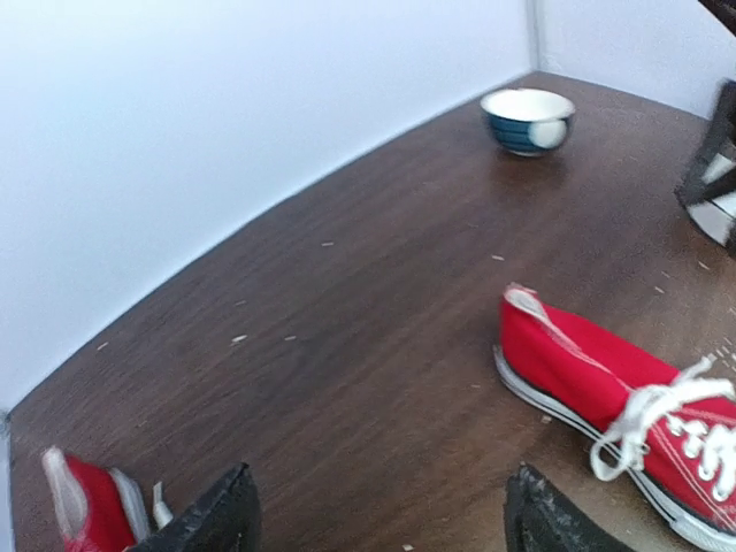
Q: How should I move, left or right, to get my gripper in line with the shoe at column 662, row 420?
A: Right.
Q: Along the gripper's forward direction, how far do the fingertips have left to the shoe at column 662, row 420?
A: Still 5.4 cm.
